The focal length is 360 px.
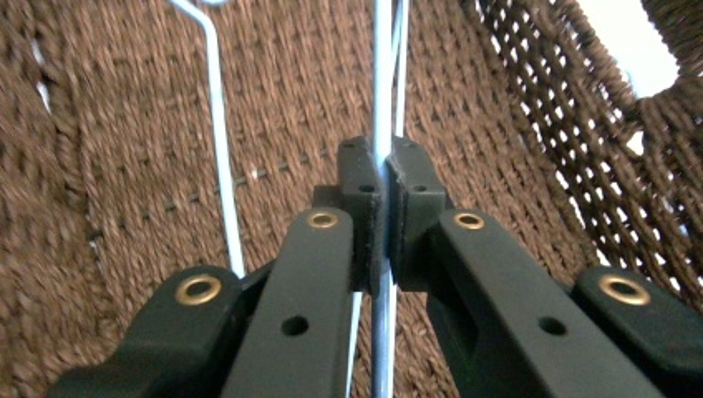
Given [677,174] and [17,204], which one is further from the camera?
[677,174]

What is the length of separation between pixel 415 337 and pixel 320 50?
0.539 feet

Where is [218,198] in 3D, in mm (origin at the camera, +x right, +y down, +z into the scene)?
(-63, 0, 171)

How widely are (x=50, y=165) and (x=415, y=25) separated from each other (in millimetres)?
207

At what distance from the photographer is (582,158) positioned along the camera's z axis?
0.667 ft

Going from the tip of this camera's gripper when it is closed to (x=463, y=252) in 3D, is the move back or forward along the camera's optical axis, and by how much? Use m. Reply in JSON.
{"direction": "back", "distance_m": 0.039}

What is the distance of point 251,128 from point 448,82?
0.411ft

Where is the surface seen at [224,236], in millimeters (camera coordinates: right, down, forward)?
(-59, 17, 168)

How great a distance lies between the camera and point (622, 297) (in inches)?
2.37

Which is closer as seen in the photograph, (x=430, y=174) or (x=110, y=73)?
(x=430, y=174)

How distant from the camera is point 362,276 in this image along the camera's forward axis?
0.093 meters

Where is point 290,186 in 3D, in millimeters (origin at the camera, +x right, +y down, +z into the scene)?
(-31, -6, 182)

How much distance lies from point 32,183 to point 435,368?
0.602 ft

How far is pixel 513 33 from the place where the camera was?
0.727 feet

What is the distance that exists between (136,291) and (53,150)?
0.228 feet

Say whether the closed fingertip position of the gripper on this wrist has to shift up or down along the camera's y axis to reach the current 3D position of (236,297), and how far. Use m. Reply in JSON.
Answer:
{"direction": "down", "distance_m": 0.022}

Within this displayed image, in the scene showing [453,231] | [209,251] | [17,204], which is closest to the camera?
[453,231]

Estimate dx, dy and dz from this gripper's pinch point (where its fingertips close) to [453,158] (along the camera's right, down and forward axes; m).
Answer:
(0.055, -0.019, 0.104)

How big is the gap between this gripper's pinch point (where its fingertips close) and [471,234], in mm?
41

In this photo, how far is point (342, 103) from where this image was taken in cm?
20.2

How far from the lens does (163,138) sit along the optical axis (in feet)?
0.560

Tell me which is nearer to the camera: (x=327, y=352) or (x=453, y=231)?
(x=327, y=352)

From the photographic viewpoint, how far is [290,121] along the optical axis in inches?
7.49

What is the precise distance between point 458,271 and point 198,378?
4.8 centimetres

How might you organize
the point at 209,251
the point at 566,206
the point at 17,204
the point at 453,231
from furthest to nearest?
1. the point at 566,206
2. the point at 209,251
3. the point at 17,204
4. the point at 453,231

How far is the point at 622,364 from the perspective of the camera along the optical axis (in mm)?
47

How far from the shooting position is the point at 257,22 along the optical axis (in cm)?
20.0
